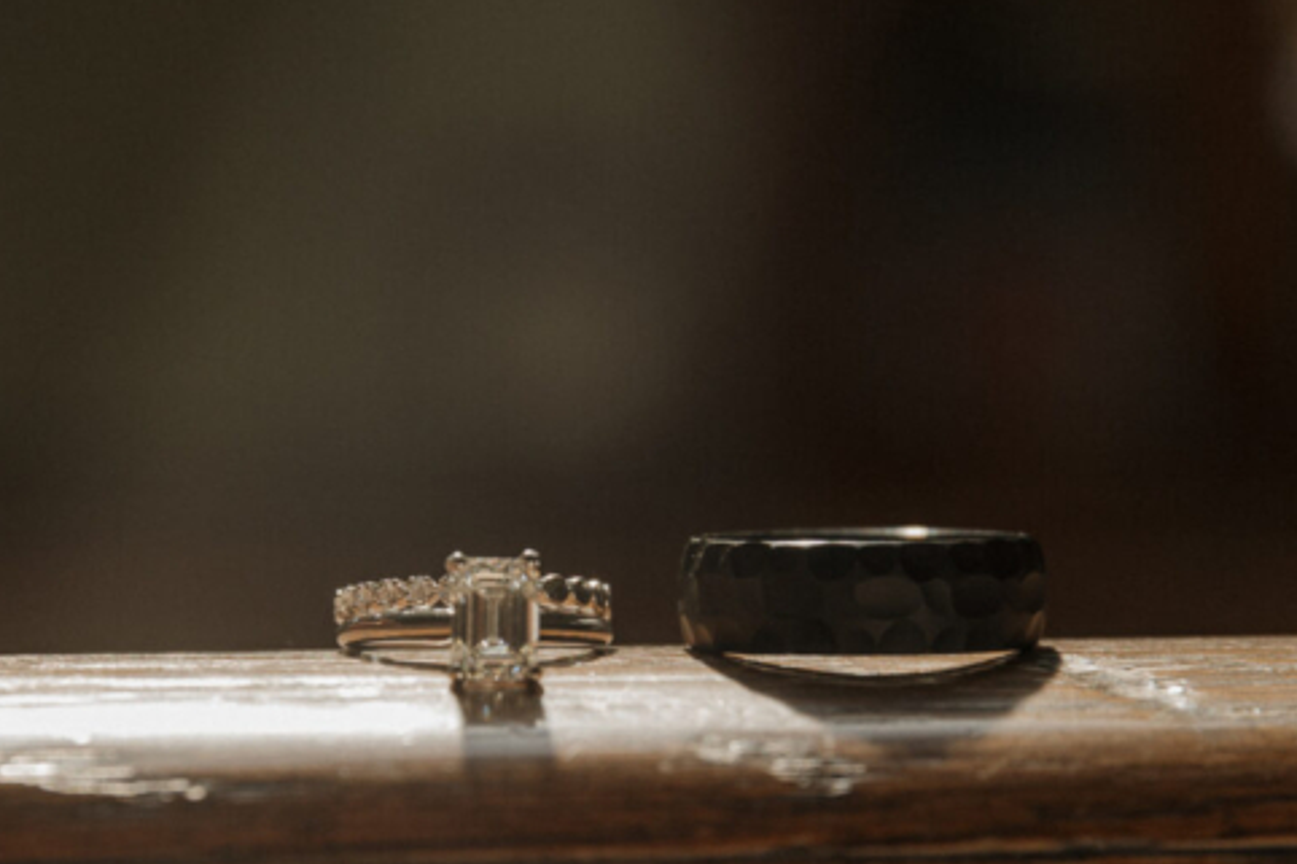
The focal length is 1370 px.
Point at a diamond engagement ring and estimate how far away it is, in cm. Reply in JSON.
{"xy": [477, 615], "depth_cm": 8.3}
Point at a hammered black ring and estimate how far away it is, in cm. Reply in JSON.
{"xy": [862, 590], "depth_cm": 8.4}
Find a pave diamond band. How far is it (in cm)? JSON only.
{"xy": [437, 598], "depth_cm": 10.3}
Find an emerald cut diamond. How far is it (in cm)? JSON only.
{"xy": [493, 617], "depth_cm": 8.3}
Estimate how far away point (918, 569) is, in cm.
8.4
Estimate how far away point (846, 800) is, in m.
0.065
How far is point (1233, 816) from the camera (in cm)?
6.6
